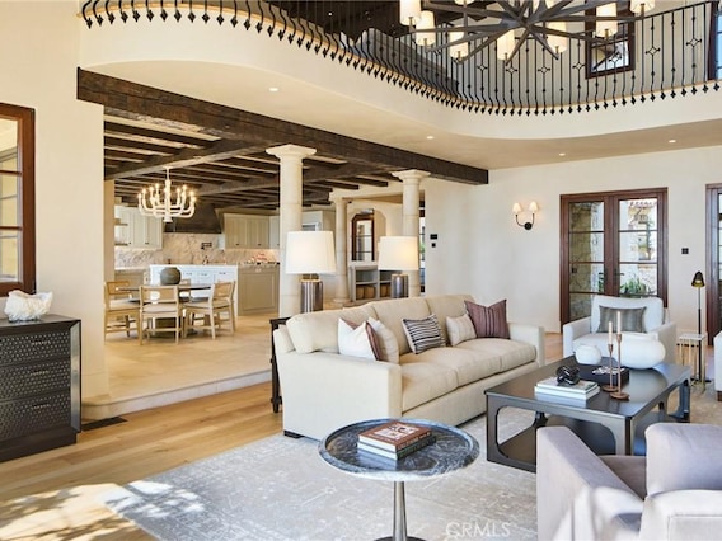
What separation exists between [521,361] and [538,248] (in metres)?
4.45

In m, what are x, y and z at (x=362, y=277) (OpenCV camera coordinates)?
(0.05, 0.18, 13.59)

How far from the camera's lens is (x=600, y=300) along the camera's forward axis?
5695 millimetres

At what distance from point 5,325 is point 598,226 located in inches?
305

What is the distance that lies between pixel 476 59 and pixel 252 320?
5.67 m

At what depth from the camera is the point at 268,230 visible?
1570cm

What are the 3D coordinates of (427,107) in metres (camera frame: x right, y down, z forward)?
(0.74, -1.82, 5.99)

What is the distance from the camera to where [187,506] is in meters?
2.72

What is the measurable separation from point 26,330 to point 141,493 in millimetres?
1361

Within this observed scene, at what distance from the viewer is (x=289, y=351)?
3.85 m

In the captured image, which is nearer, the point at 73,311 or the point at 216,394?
the point at 73,311

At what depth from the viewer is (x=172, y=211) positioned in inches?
354

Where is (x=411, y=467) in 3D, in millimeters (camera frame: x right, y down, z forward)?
(187, 735, 2000)

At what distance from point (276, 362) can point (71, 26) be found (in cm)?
302

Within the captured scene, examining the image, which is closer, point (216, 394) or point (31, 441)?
point (31, 441)

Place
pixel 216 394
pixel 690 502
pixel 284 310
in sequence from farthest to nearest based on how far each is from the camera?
pixel 284 310 > pixel 216 394 > pixel 690 502

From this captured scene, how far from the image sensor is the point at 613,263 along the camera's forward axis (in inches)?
320

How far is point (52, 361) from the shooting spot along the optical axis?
140 inches

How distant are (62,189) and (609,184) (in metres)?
7.24

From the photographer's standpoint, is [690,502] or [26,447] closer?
[690,502]

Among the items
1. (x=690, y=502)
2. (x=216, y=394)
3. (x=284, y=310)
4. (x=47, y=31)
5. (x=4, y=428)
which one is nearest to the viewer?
(x=690, y=502)

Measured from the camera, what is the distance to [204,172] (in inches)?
359

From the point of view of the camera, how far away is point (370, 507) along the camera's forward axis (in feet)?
8.84
